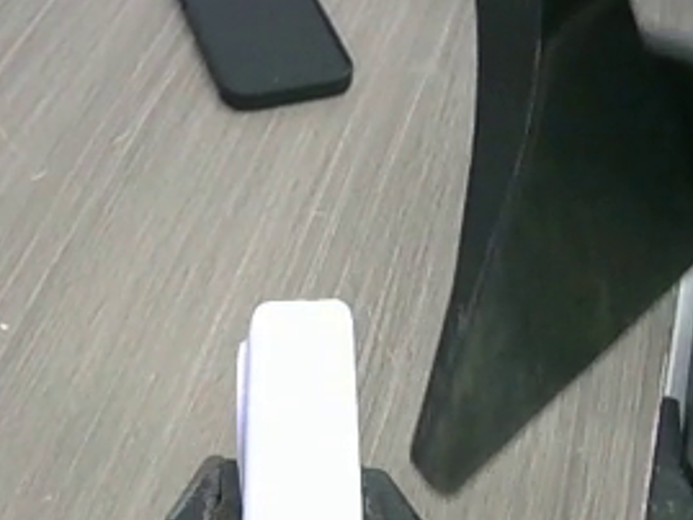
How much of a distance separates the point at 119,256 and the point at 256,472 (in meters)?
0.394

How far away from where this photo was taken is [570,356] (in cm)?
20.0

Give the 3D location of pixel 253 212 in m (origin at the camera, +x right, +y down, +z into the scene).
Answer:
(-0.046, -0.023, 0.504)

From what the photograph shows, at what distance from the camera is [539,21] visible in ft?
0.542

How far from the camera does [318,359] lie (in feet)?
0.360

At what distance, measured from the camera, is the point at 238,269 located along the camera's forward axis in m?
0.480

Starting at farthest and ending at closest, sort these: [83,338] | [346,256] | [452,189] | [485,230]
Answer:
[452,189]
[346,256]
[83,338]
[485,230]

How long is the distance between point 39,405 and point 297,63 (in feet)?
0.804

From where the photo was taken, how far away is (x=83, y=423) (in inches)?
16.42

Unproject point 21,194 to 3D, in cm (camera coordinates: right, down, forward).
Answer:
(-16.0, -3.2, 50.1)

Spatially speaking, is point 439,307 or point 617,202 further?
point 439,307

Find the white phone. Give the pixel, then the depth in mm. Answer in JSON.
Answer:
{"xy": [300, 387], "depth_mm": 107}

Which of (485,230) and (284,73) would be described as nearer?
(485,230)

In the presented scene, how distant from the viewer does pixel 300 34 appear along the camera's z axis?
58.4cm

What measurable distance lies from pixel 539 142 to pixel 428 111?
39.5 cm

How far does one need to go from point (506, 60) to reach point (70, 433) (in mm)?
298

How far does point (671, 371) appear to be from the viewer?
45.7 centimetres

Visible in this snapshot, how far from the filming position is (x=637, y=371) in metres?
0.456
